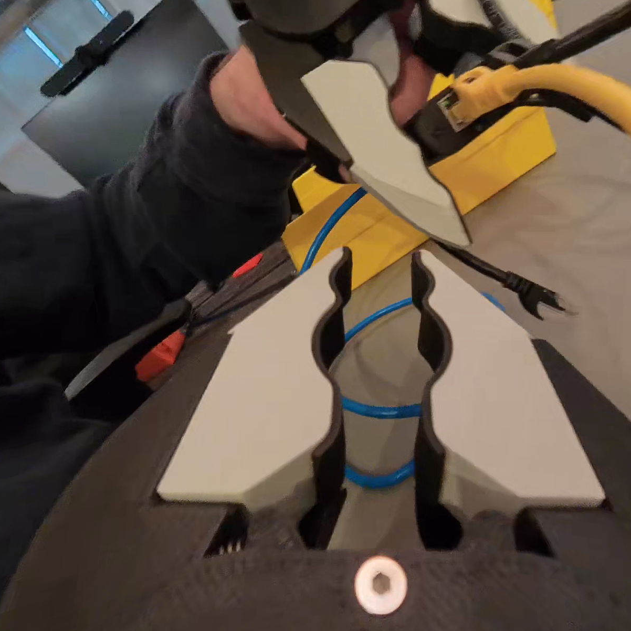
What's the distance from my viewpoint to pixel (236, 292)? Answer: About 3353 mm from the camera.
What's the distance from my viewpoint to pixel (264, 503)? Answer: About 67 mm from the camera.
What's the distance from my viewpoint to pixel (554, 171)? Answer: About 360 mm from the camera.
